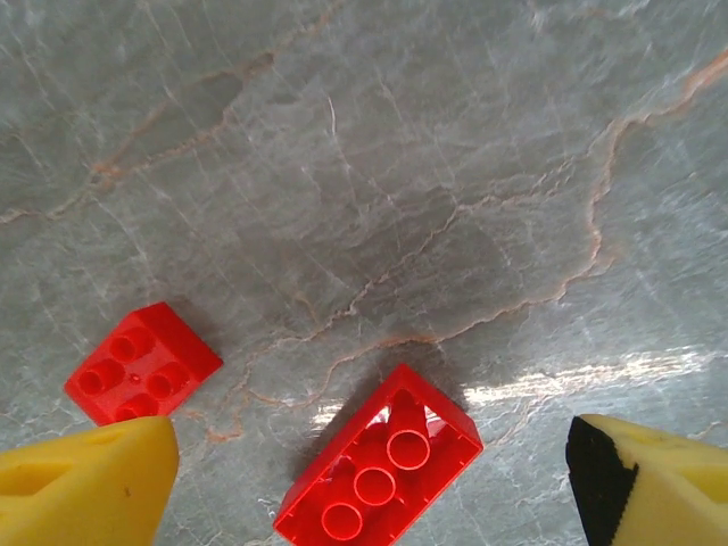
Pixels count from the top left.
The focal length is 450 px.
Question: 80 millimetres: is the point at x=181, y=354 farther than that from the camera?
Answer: Yes.

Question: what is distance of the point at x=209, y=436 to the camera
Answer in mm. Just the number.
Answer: 162

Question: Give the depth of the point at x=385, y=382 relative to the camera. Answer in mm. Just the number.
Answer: 149

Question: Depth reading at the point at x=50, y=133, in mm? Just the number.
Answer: 155

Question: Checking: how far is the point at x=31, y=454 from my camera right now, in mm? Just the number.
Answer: 76

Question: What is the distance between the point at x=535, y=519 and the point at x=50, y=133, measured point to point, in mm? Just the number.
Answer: 215

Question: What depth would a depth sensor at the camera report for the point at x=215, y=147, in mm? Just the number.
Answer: 150

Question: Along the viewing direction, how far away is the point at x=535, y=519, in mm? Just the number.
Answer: 153

